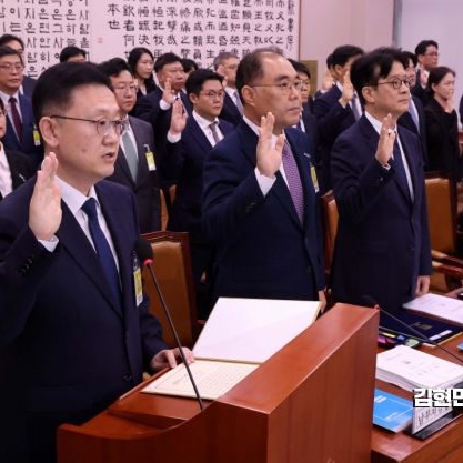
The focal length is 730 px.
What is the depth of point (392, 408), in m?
1.68
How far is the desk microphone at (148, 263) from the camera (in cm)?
160.1
